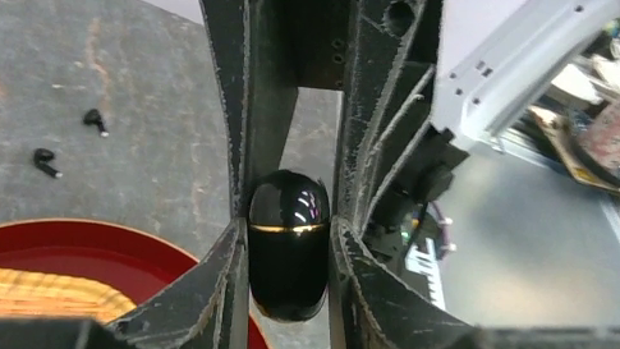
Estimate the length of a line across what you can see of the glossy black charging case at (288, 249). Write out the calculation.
Real size ≈ 4.2 cm
Edges: (288, 170), (288, 321)
Size in the image = 321 - 170 = 151 px
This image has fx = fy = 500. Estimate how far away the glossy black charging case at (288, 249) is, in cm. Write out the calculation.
Depth = focal length · real size / size in the image = 500 · 4.2 / 151 = 13.9 cm
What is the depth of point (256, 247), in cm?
13.5
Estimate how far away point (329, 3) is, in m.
0.170
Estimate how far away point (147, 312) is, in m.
0.082
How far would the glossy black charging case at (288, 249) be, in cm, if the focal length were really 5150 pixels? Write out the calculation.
Depth = focal length · real size / size in the image = 5150 · 4.2 / 151 = 143.2 cm
